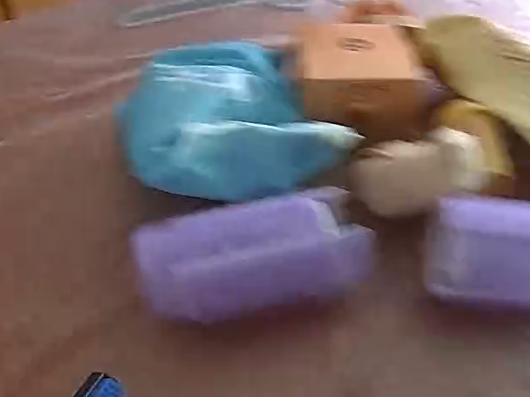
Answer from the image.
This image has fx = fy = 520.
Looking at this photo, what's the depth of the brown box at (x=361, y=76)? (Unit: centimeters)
22.3 cm
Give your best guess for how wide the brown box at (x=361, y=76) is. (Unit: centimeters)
5.7 cm
